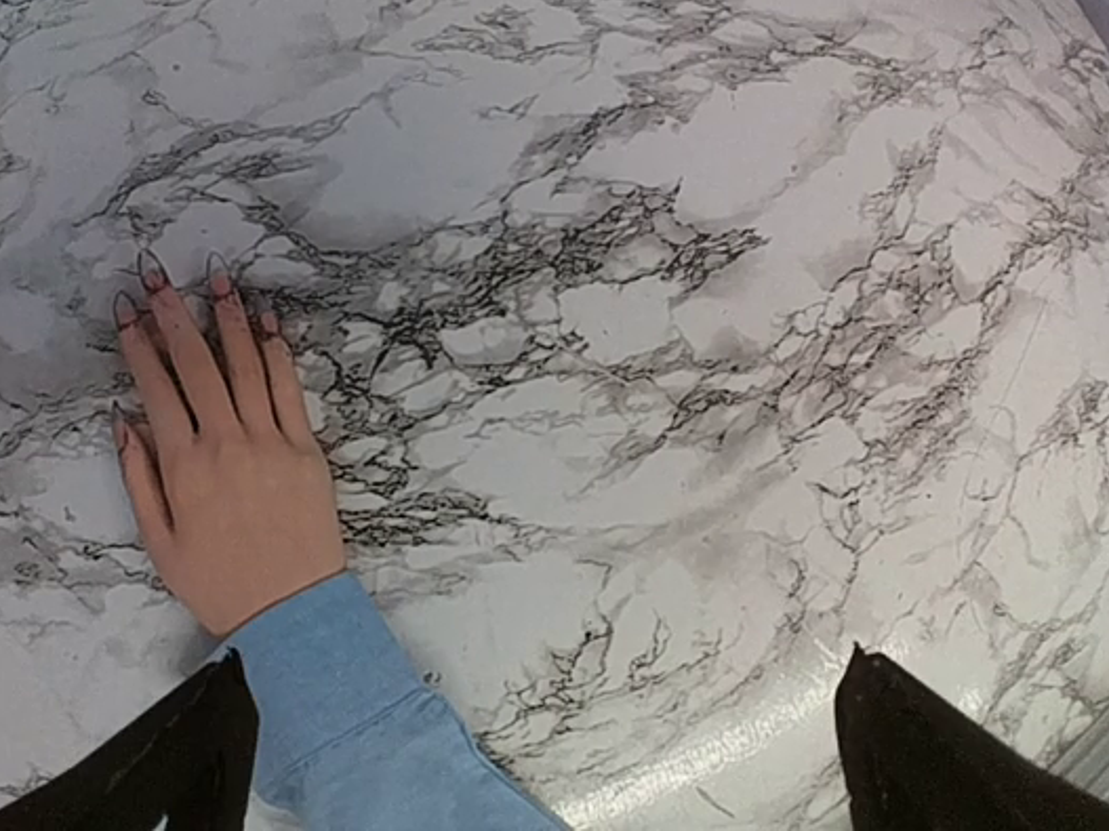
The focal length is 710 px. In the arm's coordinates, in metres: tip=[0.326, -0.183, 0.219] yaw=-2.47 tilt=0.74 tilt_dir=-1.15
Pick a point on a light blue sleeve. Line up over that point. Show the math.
Light blue sleeve: pixel (365, 752)
Spot straight below the gripper: (442, 599)
Offset right in the image ≈ -0.033 m
Offset up in the image ≈ -0.056 m
Image right, in the arm's axes = (cos(yaw), sin(yaw)) = (cos(-2.47), sin(-2.47)) = (-0.783, -0.622)
Image up, in the arm's axes = (-sin(yaw), cos(yaw)) = (0.622, -0.783)
Move = offset right × image right + offset up × image up = -0.033 × (-0.783, -0.622) + (-0.056) × (0.622, -0.783) = (-0.009, 0.064) m
Goal = tip + move = (0.326, -0.183) + (-0.009, 0.064) = (0.317, -0.119) m
Distance to move = √((-0.009)² + 0.064²) = 0.065 m
Lined up already (within 0.02 m)? 0.065 ≥ 0.02, so no
